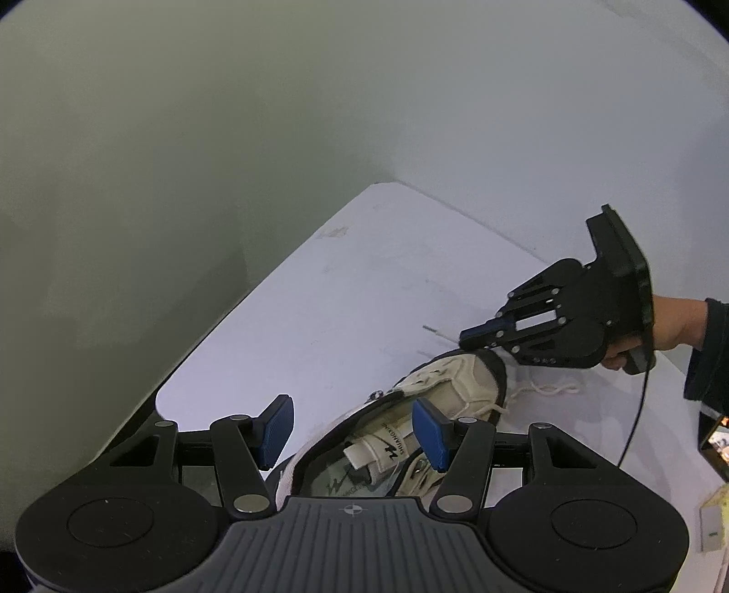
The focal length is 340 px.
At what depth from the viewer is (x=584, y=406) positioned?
1.268 feet

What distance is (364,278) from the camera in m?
0.45

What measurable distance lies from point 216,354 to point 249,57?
0.57m

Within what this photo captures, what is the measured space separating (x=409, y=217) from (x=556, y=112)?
28.6cm

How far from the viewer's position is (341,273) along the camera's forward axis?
1.478ft

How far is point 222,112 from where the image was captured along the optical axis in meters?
0.63

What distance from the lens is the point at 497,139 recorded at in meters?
0.43

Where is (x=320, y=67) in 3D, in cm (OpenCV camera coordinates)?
(-6.5, -43.6, 47.2)

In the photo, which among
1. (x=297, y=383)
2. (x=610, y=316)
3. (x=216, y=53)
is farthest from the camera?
(x=216, y=53)

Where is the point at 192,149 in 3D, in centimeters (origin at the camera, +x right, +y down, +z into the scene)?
(-37.6, -38.7, 64.5)

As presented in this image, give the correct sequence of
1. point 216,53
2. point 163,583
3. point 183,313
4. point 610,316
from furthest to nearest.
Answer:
point 183,313
point 216,53
point 610,316
point 163,583

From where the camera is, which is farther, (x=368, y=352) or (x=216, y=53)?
(x=216, y=53)

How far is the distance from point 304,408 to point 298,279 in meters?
0.17

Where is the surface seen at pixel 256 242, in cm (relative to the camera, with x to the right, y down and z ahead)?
(-29.6, -22.6, 95.3)

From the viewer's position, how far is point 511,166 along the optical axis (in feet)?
1.46

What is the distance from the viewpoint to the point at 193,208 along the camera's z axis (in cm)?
75.7

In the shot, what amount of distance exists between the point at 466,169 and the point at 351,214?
0.20 m

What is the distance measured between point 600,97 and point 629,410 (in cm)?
44.5

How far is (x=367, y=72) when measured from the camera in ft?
1.46

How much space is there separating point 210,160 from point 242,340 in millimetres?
561

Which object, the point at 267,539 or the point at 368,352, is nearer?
the point at 267,539

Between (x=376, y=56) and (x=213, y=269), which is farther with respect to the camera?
(x=213, y=269)

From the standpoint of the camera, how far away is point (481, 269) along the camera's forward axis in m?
0.49
